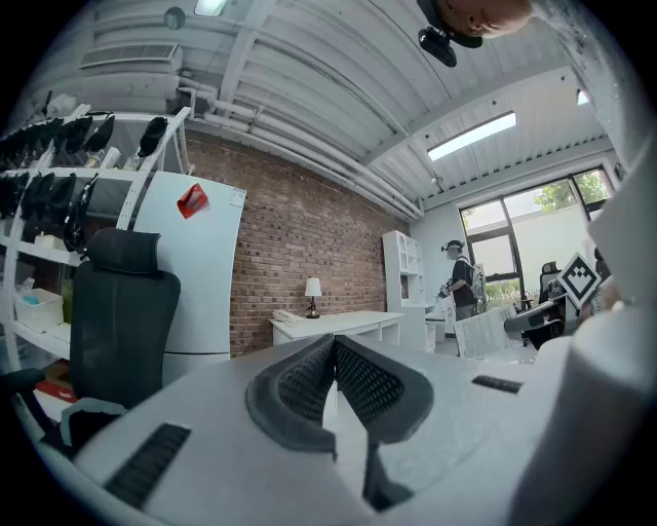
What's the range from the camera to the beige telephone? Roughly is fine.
112 cm
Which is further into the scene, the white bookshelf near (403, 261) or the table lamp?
the white bookshelf
